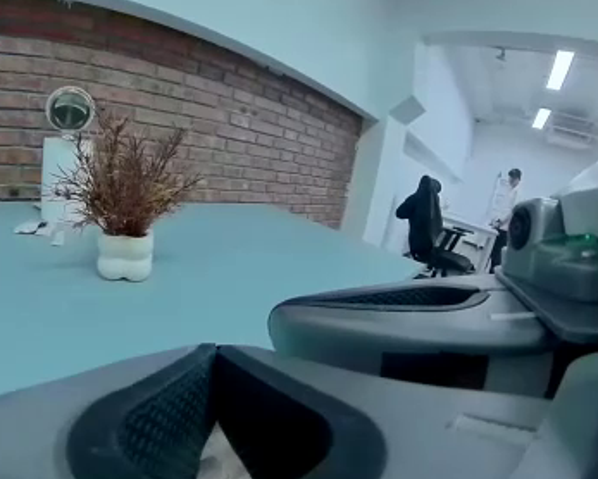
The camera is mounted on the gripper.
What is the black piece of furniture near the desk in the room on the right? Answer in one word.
Chair
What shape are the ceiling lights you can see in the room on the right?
Long, thin rectangles
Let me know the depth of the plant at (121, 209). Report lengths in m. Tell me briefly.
The z-distance from the camera to the plant at (121, 209) is 0.300 m.
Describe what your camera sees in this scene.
A dried brown plant in a small white pot stands on a pale blue-green surface, with a brick wall behind it. Grey and black gripper parts fill the foreground. On the right, a bright white room holds a black office chair, a desk and a person standing at the back.
